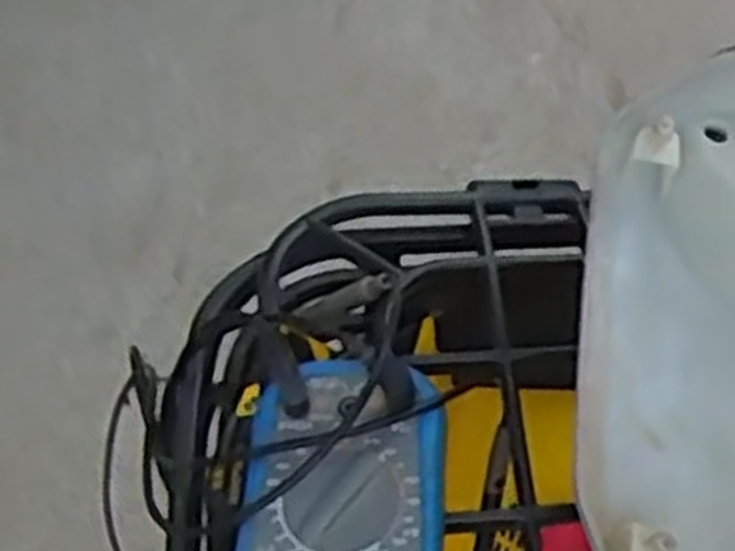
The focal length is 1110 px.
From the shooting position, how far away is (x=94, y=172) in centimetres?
121.0

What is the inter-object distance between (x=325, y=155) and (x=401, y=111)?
9.8 centimetres

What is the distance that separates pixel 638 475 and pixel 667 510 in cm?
1.7

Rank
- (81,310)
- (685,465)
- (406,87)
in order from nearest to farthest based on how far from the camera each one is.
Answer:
(685,465)
(81,310)
(406,87)

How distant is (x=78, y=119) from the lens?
120.2 centimetres

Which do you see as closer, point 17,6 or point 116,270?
point 116,270

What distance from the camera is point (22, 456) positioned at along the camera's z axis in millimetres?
1051

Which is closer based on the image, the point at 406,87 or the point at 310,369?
the point at 310,369

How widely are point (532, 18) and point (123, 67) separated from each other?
1.456 ft

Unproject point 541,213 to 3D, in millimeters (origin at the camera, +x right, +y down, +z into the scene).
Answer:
(80, -29, 506)

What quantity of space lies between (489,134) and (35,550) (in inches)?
23.15

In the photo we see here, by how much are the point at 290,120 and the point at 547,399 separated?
66.6cm

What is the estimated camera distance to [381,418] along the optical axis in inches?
15.21

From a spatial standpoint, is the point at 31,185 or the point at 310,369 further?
the point at 31,185

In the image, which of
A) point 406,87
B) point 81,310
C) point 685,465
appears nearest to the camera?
point 685,465

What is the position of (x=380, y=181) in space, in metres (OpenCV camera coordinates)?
(0.014, -0.093, 1.120)

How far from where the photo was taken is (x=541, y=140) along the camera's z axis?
1.142 metres

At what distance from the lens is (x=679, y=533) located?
0.391 meters

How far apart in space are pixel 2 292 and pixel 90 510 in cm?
24.9

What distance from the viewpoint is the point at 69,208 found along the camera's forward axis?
1168 mm

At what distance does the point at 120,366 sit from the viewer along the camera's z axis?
1045mm

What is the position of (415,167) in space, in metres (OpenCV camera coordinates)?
(0.049, -0.107, 1.121)

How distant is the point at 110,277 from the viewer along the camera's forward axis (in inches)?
43.76
